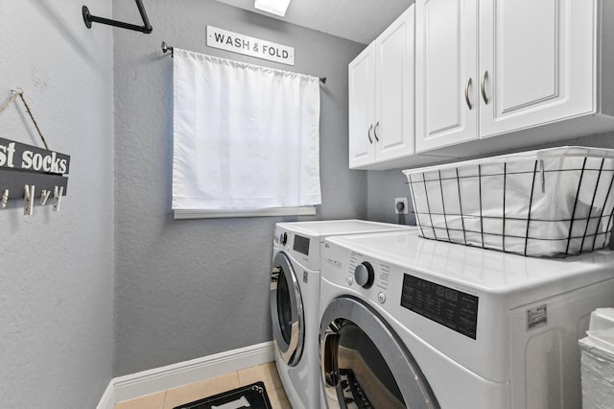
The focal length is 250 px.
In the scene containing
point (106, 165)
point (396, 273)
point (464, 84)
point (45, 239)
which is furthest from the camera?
point (106, 165)

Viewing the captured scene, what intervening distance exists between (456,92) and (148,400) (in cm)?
225

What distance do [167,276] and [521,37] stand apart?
1.97 metres

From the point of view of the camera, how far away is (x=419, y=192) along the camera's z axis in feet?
3.44

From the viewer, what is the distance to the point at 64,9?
3.09 feet

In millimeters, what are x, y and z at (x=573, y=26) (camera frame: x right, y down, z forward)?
(758, -507, 717)

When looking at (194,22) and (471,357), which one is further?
(194,22)

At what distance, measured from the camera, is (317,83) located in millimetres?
1865

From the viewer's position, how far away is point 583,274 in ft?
1.87

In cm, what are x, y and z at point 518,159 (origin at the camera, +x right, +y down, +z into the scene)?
(60, -13, 71)

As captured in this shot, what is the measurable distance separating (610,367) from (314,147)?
1.67 m

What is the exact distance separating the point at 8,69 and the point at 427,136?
1.49 m

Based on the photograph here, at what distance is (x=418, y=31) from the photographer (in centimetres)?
122

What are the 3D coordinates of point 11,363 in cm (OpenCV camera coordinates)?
(-79, 42, 67)

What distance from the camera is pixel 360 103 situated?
1.70m

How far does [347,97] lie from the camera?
205 cm

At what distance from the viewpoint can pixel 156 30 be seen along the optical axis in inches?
59.1

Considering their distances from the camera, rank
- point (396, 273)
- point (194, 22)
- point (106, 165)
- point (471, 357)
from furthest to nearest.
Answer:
point (194, 22) → point (106, 165) → point (396, 273) → point (471, 357)

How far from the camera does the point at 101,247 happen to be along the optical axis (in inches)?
49.6

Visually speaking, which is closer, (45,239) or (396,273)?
(396,273)

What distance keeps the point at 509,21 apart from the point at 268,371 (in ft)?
7.03

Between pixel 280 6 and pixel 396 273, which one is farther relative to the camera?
pixel 280 6

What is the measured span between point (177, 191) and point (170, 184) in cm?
9
